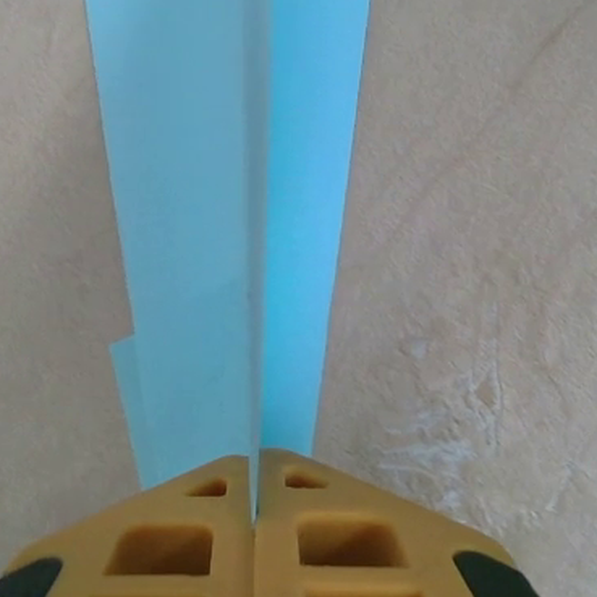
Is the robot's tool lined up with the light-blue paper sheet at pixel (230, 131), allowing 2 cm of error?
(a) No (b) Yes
a

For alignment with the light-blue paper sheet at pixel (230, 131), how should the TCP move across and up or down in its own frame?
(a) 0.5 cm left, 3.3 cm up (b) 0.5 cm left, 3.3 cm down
a

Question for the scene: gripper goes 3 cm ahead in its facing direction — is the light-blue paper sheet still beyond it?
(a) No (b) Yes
b

